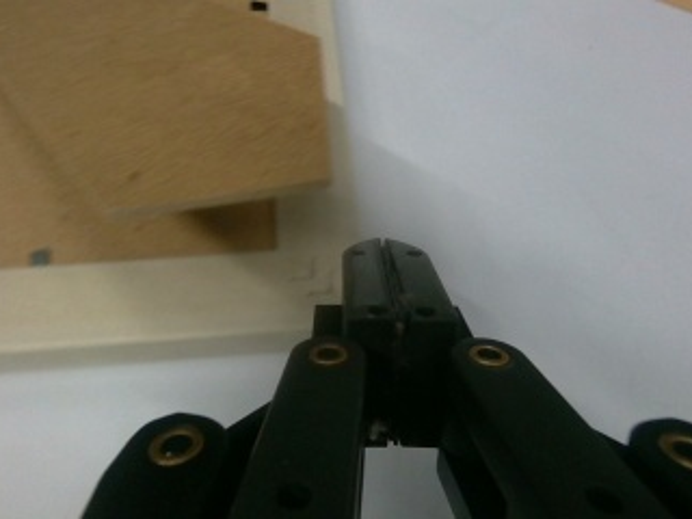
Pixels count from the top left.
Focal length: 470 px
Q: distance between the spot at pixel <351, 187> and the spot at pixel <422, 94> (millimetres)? 52 millimeters
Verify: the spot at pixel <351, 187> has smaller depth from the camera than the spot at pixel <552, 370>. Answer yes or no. No
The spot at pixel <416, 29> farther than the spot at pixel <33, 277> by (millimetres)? The spot at pixel <416, 29> sits 74 millimeters further back.
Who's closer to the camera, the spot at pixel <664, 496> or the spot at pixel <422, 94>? Going with the spot at pixel <664, 496>.
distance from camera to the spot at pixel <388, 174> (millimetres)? Roughly 162 millimeters from the viewpoint.
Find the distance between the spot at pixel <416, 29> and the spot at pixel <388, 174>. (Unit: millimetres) approx 76 millimeters
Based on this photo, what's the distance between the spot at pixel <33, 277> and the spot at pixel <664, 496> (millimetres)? The distance is about 139 millimeters.
